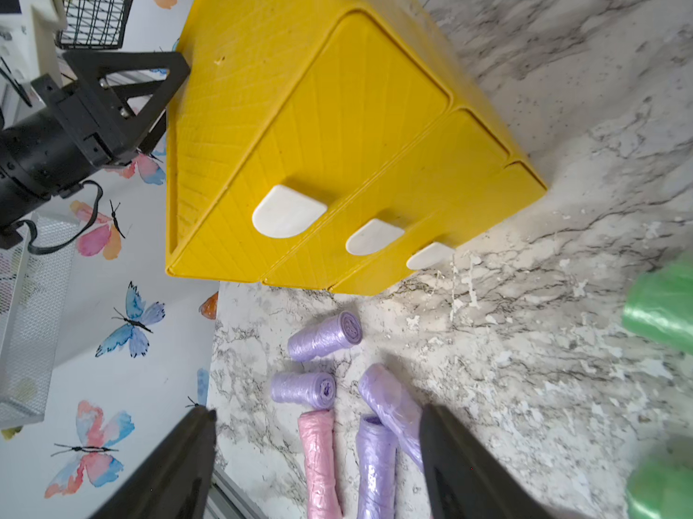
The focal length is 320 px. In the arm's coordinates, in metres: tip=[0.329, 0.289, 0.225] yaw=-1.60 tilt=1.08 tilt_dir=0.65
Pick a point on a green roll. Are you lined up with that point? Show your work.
Green roll: at (677, 316)
Where the gripper would land if lowered straight down: (540, 385)
Gap right in the image: about 0.077 m
Gap up in the image: about 0.038 m
Image right, in the arm's axes = (cos(yaw), sin(yaw)) = (cos(-1.60), sin(-1.60)) = (-0.029, -1.000)
Image up, in the arm's axes = (-sin(yaw), cos(yaw)) = (1.000, -0.029)
Move = gap right * image right + gap up * image up = 0.077 * (-0.029, -1.000) + 0.038 * (1.000, -0.029) = (0.036, -0.078) m
Target = tip + move = (0.329, 0.289) + (0.036, -0.078) = (0.365, 0.211) m
Distance to move = sqrt(0.036^2 + (-0.078)^2) = 0.086 m
Lined up (within 0.02 m)? 0.086 >= 0.02, so no
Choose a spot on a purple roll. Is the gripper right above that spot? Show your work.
Purple roll: at (336, 334)
Where the gripper would land if lowered straight down: (540, 385)
Gap right in the image: about -0.174 m
Gap up in the image: about 0.037 m
Image right, in the arm's axes = (cos(yaw), sin(yaw)) = (cos(-1.60), sin(-1.60)) = (-0.029, -1.000)
Image up, in the arm's axes = (-sin(yaw), cos(yaw)) = (1.000, -0.029)
Move = gap right * image right + gap up * image up = -0.174 * (-0.029, -1.000) + 0.037 * (1.000, -0.029) = (0.042, 0.173) m
Target = tip + move = (0.329, 0.289) + (0.042, 0.173) = (0.371, 0.462) m
Distance to move = sqrt(0.042^2 + 0.173^2) = 0.178 m
Lined up (within 0.02 m)? 0.178 >= 0.02, so no
